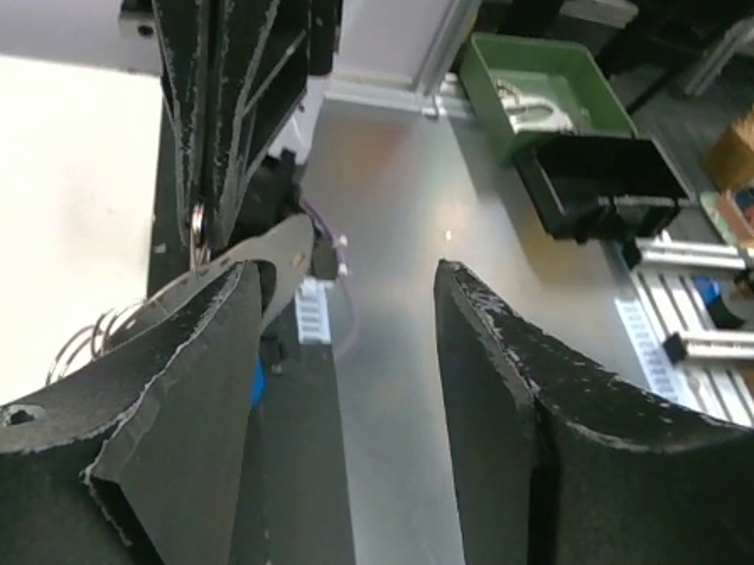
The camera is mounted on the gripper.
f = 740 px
Determine the length of the black tray @ 624,206. (Unit: inches) Round it. Answer in a sentence.
The actual length of the black tray @ 624,206 is close to 7 in.
